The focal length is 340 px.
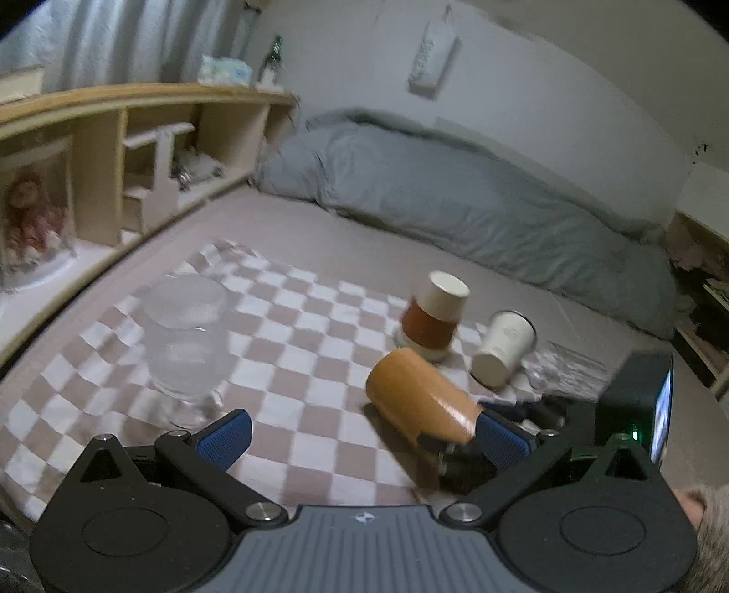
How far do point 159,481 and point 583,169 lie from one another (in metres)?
1.74

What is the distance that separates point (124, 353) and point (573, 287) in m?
1.33

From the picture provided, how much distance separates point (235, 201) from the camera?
0.84m

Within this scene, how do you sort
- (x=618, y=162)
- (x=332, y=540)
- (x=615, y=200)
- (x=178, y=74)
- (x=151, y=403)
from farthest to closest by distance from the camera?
(x=615, y=200), (x=618, y=162), (x=178, y=74), (x=151, y=403), (x=332, y=540)

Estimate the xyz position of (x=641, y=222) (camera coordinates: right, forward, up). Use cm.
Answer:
(142.2, 125.1, 57.6)

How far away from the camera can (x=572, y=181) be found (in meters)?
1.24

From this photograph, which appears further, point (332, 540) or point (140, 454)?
point (140, 454)

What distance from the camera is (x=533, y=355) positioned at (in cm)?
54.6

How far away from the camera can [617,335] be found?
3.231 feet

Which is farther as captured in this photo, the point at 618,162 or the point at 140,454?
the point at 618,162

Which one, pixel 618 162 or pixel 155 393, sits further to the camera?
pixel 618 162

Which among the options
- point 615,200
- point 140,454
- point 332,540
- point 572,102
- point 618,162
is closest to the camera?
point 332,540

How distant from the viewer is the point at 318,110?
1166mm

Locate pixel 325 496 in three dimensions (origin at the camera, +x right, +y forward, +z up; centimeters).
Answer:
(-3.4, 26.8, -13.9)

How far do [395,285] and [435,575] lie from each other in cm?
72.3

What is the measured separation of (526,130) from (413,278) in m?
0.98

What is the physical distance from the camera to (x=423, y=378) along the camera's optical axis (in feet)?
1.00

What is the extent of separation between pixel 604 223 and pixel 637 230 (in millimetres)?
273

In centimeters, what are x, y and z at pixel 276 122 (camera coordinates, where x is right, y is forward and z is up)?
(-36.7, 117.1, 87.2)

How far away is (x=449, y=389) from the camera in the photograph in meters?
0.30

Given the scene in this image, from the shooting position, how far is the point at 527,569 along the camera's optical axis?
0.04 meters

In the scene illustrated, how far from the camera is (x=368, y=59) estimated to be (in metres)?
1.03

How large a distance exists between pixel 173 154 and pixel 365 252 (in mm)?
619
